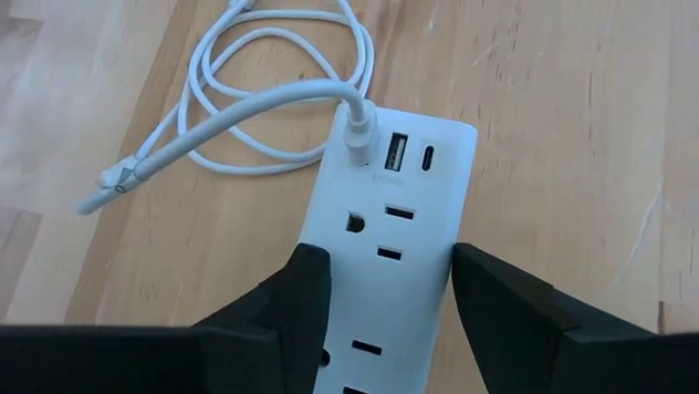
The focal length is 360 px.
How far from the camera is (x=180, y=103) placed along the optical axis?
0.564 feet

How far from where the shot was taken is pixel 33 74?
0.189 metres

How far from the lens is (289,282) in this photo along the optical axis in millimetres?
77

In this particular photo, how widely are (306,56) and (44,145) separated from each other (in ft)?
0.449

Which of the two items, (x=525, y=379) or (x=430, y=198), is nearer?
(x=525, y=379)

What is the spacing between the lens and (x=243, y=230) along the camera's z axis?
155 mm

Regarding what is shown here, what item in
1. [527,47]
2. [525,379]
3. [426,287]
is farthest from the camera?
[527,47]

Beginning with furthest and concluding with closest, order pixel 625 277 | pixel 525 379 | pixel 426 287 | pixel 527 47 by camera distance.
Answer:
pixel 527 47 > pixel 625 277 > pixel 426 287 > pixel 525 379

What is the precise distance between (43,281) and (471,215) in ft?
0.623

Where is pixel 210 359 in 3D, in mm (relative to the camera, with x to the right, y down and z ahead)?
(-14, 16, 36)

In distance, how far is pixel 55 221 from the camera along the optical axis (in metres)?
0.167

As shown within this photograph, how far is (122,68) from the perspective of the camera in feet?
0.601

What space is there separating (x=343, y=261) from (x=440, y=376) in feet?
0.225

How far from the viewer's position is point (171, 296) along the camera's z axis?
0.152 metres

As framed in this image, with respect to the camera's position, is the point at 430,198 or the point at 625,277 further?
the point at 625,277

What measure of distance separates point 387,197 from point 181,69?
0.138 metres

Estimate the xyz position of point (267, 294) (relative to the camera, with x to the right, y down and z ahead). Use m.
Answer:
(-0.016, 0.020, 0.071)

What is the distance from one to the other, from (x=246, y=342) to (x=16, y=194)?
196 millimetres

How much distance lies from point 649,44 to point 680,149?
48 millimetres

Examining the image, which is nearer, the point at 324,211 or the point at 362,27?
the point at 324,211

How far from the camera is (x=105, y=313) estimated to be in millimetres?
154

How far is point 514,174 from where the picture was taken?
0.479ft

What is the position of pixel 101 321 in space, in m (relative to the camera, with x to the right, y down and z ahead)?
(-0.107, 0.053, 0.153)
